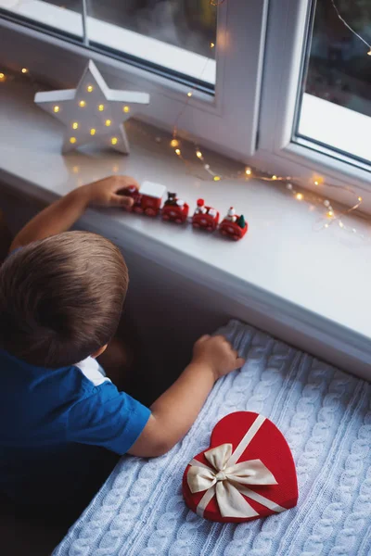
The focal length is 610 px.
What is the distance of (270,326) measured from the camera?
1103 mm

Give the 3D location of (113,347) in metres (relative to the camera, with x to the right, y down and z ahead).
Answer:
(-0.15, 0.15, 1.30)

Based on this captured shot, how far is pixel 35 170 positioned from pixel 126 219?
9.2 inches

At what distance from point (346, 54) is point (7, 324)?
701 millimetres

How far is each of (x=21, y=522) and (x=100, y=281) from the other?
572 mm

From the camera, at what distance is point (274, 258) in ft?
3.54

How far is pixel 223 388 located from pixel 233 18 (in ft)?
2.02

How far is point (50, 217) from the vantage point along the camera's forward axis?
1.14 meters

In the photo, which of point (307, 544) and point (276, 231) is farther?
point (276, 231)

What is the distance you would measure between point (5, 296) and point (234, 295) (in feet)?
1.39

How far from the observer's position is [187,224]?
115 cm

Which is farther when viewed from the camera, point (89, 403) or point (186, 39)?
point (186, 39)

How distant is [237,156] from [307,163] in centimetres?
16

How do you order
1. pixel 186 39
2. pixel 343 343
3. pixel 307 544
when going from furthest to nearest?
pixel 186 39
pixel 343 343
pixel 307 544

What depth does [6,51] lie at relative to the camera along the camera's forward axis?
4.62 feet

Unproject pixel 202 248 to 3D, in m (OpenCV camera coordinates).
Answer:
(0.03, -0.05, 1.10)

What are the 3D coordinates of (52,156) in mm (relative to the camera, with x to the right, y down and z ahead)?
(-276, -253, 1271)

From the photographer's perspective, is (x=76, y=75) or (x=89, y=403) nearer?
(x=89, y=403)

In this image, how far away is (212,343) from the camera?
1059mm

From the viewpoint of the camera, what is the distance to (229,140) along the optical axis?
1199mm

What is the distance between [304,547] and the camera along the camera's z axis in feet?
2.72

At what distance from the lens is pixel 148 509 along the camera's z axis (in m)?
0.88

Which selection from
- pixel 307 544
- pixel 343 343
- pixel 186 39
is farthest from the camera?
pixel 186 39
